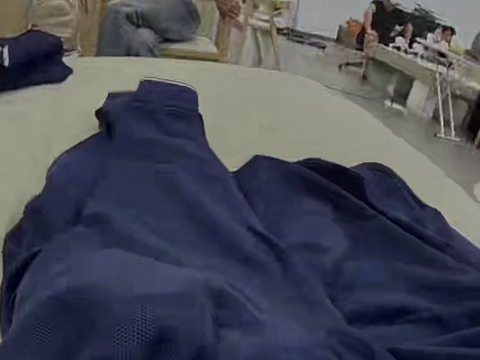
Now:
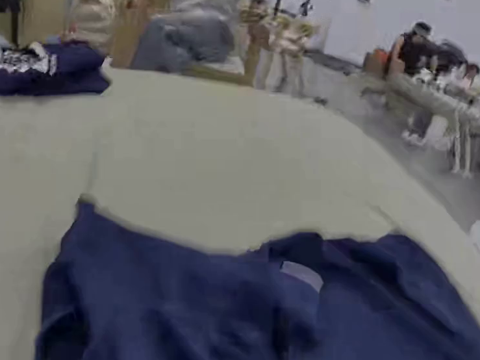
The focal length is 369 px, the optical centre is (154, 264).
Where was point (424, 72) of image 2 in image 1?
[399, 40]
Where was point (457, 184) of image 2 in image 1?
[445, 148]
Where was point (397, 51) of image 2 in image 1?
[369, 20]
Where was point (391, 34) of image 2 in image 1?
[362, 4]
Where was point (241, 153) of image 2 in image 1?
[219, 126]
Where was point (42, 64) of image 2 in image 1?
out of view
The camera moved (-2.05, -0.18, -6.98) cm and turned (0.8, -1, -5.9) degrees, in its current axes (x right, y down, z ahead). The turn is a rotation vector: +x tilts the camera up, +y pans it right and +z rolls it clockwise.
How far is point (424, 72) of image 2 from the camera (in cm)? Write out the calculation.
In image 1: (399, 40)
Lens distortion: too large to triangulate
Depth by eye ≈ 311.8 cm
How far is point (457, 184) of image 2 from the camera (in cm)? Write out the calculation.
In image 1: (445, 148)
Lens distortion: too large to triangulate
Depth by eye ≈ 224.8 cm
